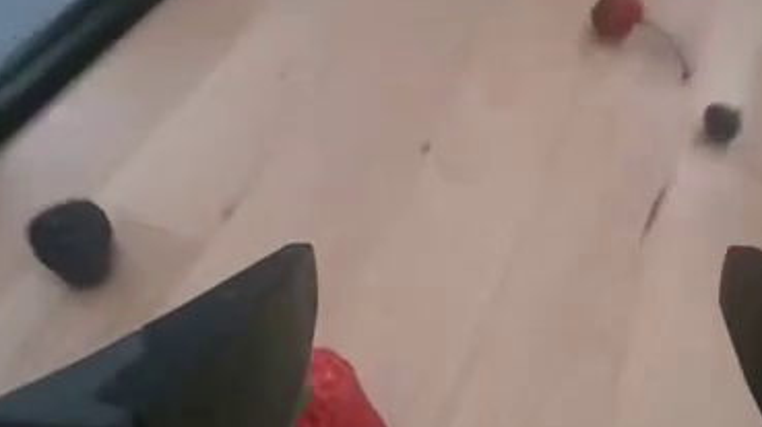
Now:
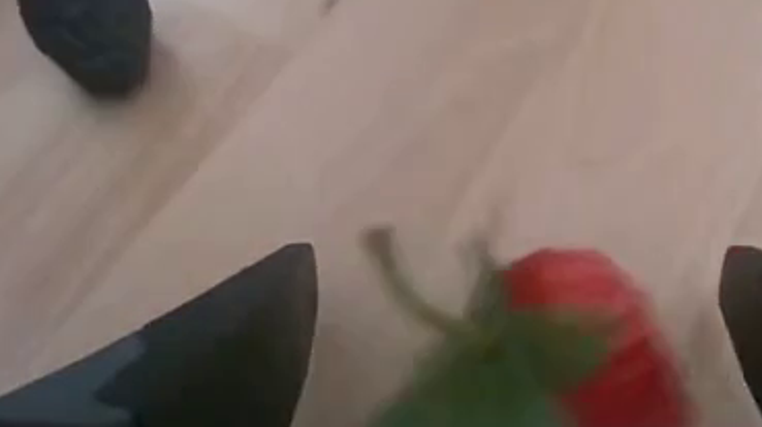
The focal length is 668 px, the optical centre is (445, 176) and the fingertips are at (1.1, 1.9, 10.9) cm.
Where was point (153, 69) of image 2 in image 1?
[115, 266]
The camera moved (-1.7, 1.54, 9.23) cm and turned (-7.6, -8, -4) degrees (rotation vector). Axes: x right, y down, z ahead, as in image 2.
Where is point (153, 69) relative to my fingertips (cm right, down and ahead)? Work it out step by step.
Same point in image 1: (115, 266)
Lens distortion: small
Without the rotation = (115, 266) rotated by (7.6, 8, 4) degrees = (224, 156)
Shift in y = 156 - 69 = 87 px
Pixels from centre = 156 - 176 = -20 px
Depth = (focal length * move down - pixels from centre * move ahead) / shift = (668 * 1.54 - (-20) * 9.23) / 87 = (1028.72 - (-184.6)) / 87 = 1213.32 / 87 = 13.9 cm
Right of the camera = (x - centre x) * depth / focal length = (153 - 445) * 13.9 / 668 = -6.1 cm
Down from the camera = (y - centre y) * depth / focal length = (69 - 176) * 13.9 / 668 = -2.2 cm
Offset = (right, down, depth) - fingertips = (-6.1, -2.2, 13.9) - (1.1, 1.9, 10.9) = (-7.2, -4.1, 3.0) cm
Between the fingers? no
